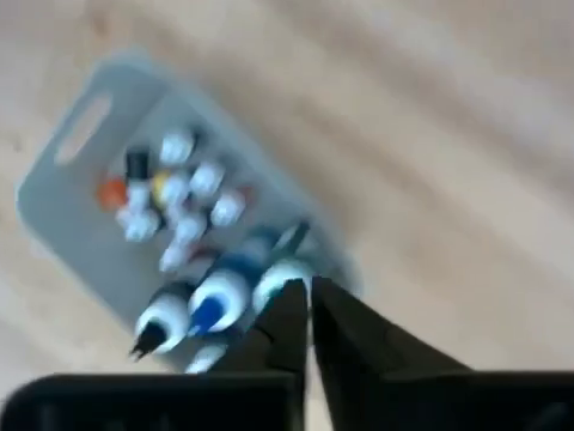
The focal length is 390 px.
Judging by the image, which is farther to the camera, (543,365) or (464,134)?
(543,365)

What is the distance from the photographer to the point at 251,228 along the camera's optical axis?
294mm

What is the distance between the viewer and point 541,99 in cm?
23.8

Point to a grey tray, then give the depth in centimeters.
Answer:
(61,190), 26.7 centimeters

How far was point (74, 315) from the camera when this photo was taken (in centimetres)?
35.4

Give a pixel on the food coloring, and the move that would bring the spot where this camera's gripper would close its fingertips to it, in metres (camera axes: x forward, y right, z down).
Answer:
(181, 205), offset (0.177, -0.084, -0.028)

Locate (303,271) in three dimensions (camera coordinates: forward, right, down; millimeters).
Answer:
(199, 8, 28)

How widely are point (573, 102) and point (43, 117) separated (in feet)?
1.225

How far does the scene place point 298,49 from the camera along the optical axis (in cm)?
25.5

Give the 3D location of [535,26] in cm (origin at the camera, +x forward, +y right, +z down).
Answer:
(22.9, 14.2, -10.8)

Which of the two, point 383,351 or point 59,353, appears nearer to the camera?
point 383,351

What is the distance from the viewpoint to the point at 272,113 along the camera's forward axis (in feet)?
0.884

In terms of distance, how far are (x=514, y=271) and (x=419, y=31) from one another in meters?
0.169

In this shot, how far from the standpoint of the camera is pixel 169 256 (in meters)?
0.301

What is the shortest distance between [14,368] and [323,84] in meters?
0.419

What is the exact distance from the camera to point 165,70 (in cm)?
27.5

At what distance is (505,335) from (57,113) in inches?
14.92

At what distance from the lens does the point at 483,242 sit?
26.7cm

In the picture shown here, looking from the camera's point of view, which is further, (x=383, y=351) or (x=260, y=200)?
(x=260, y=200)
